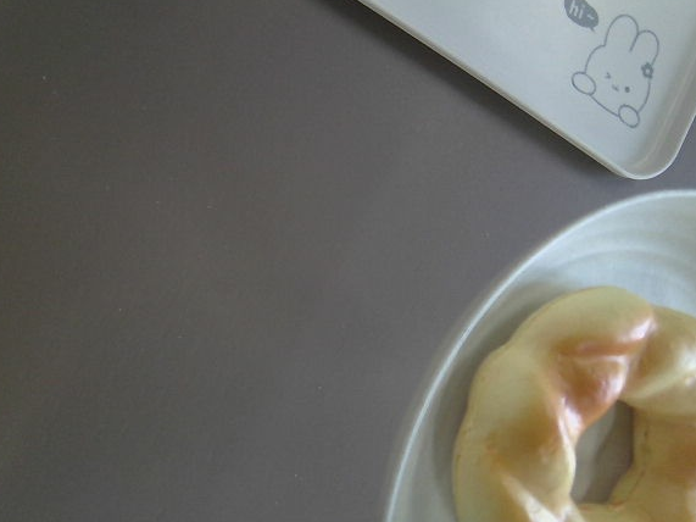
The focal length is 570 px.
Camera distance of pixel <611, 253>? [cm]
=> 17.7
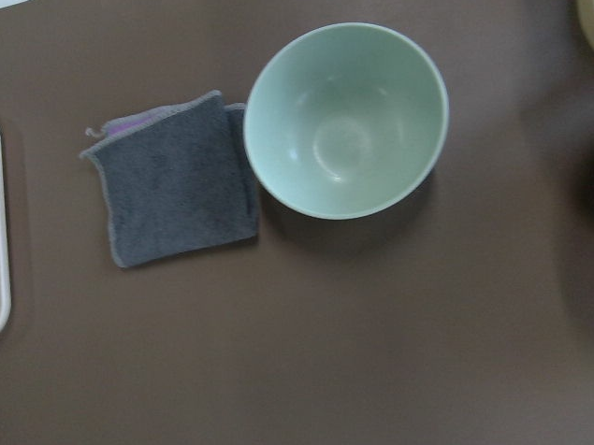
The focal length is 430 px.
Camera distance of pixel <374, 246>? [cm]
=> 32.6
